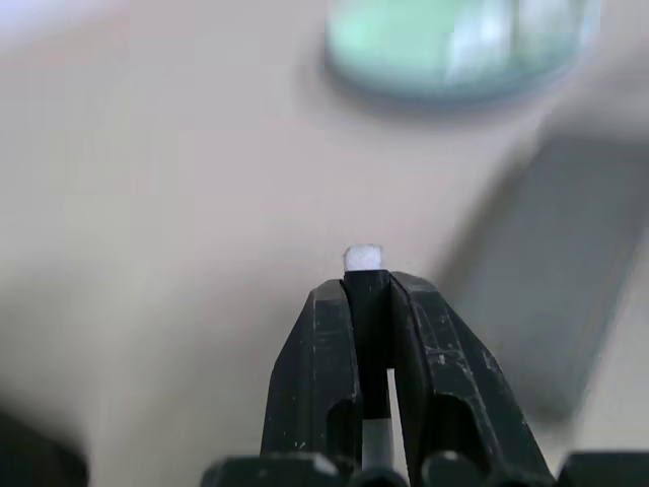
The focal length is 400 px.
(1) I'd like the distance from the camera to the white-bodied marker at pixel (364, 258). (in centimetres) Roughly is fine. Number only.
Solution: 10
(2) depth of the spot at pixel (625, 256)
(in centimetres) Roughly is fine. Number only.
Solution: 17
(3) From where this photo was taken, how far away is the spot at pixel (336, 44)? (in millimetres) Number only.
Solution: 295
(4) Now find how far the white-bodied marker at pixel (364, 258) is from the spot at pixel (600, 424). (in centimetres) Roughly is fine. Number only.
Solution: 12
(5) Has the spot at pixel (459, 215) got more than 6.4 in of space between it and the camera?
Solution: yes
